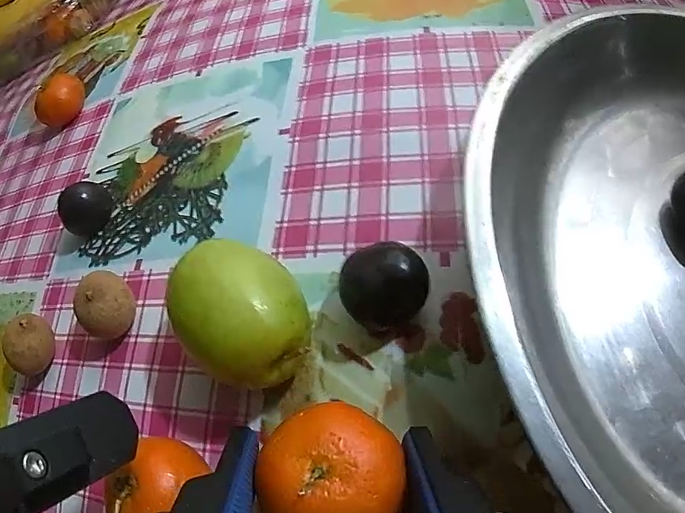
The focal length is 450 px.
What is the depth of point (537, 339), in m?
0.11
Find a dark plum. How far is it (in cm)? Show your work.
Location: (385, 285)
Opposite edges: (362, 327), (403, 244)
Size in the image = √((403 − 362)² + (327 − 244)²) = 93 px
Physical size ≈ 2.7 cm
Distance = focal length × physical size ÷ size in the image = 450 × 2.7 ÷ 93 = 13.1 cm
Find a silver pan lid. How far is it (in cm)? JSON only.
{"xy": [624, 407], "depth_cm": 11.2}
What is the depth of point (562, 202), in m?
0.14
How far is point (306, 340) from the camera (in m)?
0.13
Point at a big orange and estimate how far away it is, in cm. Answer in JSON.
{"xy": [332, 479], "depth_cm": 10.2}
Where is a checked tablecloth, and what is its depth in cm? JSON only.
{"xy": [380, 141], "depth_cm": 16.8}
